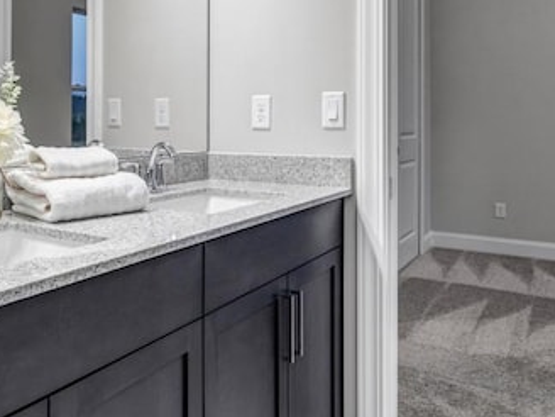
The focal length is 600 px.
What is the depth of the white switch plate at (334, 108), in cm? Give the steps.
Edges: (333, 91), (333, 129)
Physical size: about 12.0 cm
Size in the image = 129 - 91 = 38 px
Depth = focal length * physical size / size in the image = 600 * 12.0 / 38 = 189.5 cm
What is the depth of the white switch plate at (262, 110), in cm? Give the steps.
Edges: (261, 94), (260, 130)
Physical size: about 12.4 cm
Size in the image = sqrt((261 - 260)^2 + (130 - 94)^2) = 36 px
Depth = focal length * physical size / size in the image = 600 * 12.4 / 36 = 206.7 cm
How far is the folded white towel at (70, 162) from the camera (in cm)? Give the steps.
Edges: (8, 163), (119, 162)
Physical size: about 26.4 cm
Size in the image = sqrt((119 - 8)^2 + (163 - 162)^2) = 111 px
Depth = focal length * physical size / size in the image = 600 * 26.4 / 111 = 142.7 cm
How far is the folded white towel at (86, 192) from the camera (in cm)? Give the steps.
Edges: (6, 194), (150, 197)
Physical size: about 32.8 cm
Size in the image = sqrt((150 - 6)^2 + (197 - 194)^2) = 144 px
Depth = focal length * physical size / size in the image = 600 * 32.8 / 144 = 136.7 cm
